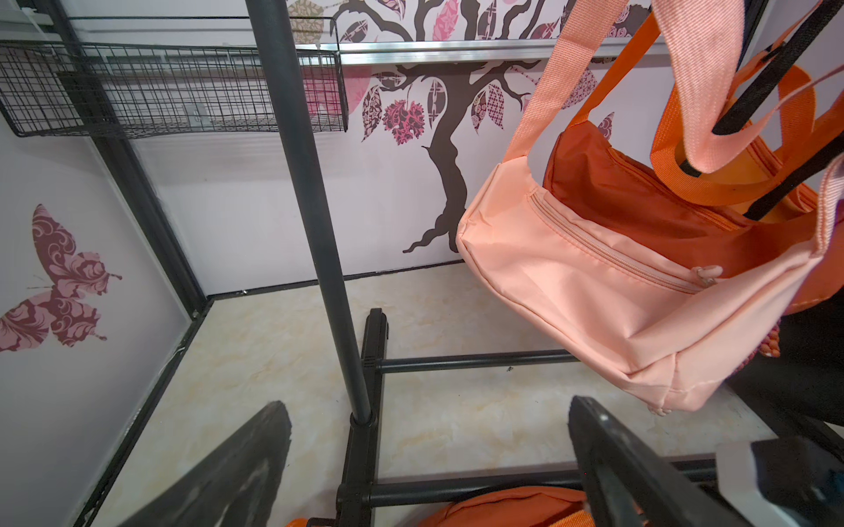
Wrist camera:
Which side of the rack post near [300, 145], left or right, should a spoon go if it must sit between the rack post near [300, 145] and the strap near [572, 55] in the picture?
right

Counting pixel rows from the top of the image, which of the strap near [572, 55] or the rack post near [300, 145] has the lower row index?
the strap

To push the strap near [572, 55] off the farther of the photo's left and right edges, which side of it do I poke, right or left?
right

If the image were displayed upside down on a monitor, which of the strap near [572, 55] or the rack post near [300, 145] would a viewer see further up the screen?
the rack post

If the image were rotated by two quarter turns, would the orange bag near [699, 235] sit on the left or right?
left

